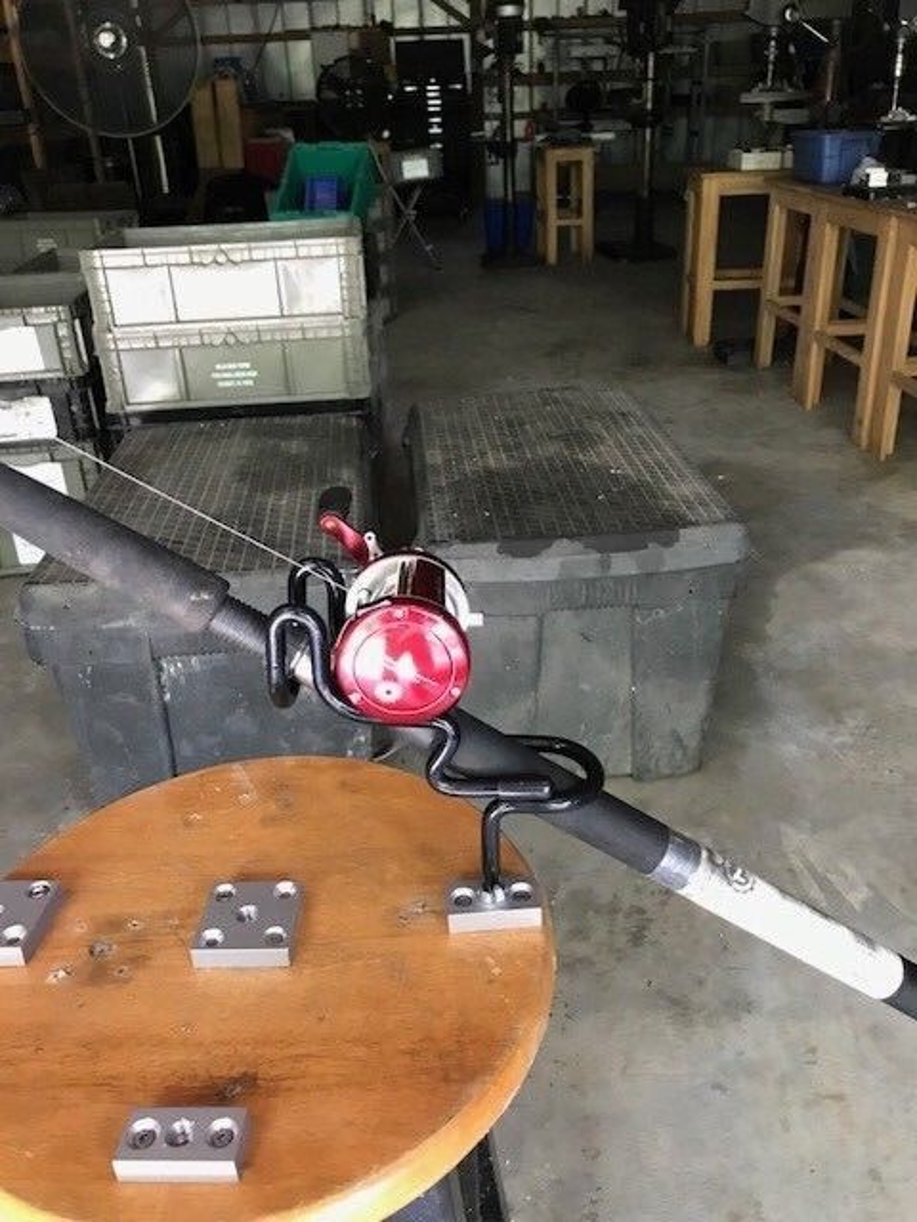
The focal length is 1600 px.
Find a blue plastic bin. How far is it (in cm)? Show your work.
Position in the image: (831, 153)
Edge pixels: (793, 163), (879, 142)
Apparent span = √((879 − 793)² + (163 − 142)²) = 89 px
Actual span ≈ 27.3 cm
Distance from the camera = focal length × actual span / apparent span = 1600 × 27.3 / 89 = 490.8 cm
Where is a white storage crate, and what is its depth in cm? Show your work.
Position in the image: (230, 275)
Edge pixels: (88, 283), (360, 268)
Apparent span = √((360 − 88)² + (283 − 268)²) = 272 px
Actual span ≈ 58.5 cm
Distance from the camera = focal length × actual span / apparent span = 1600 × 58.5 / 272 = 344.1 cm
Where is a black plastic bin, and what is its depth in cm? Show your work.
Position in the image: (583, 568)
Edge pixels: (491, 396), (686, 770)
Apparent span = √((686 − 491)² + (770 − 396)²) = 422 px
Actual span ≈ 77.8 cm
Distance from the camera = focal length × actual span / apparent span = 1600 × 77.8 / 422 = 295.0 cm
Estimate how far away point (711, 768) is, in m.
3.125
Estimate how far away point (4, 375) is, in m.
3.668
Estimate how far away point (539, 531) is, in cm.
286.1
